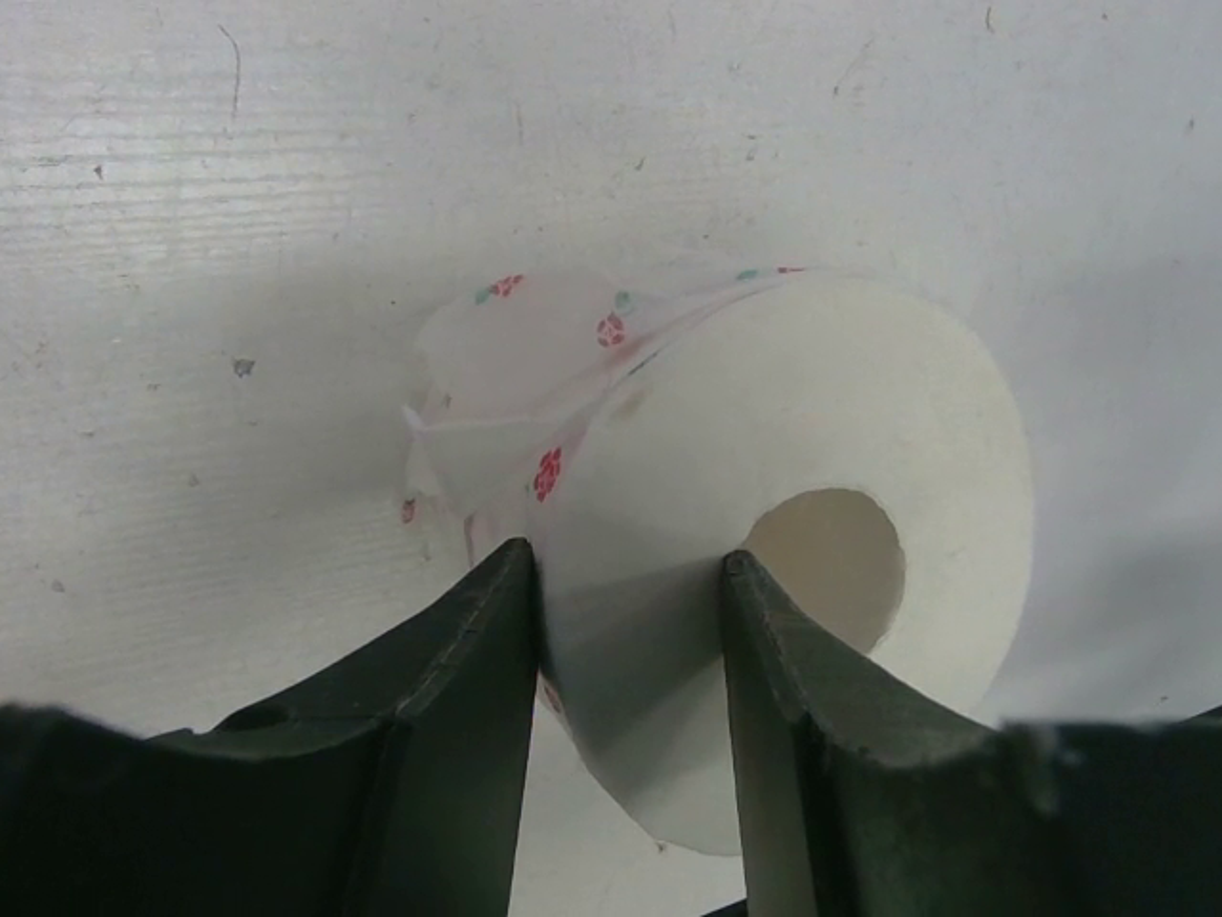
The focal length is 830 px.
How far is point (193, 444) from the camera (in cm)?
20.6
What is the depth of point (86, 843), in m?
0.036
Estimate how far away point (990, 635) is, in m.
0.170
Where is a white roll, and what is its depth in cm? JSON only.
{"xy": [814, 428], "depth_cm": 14.1}
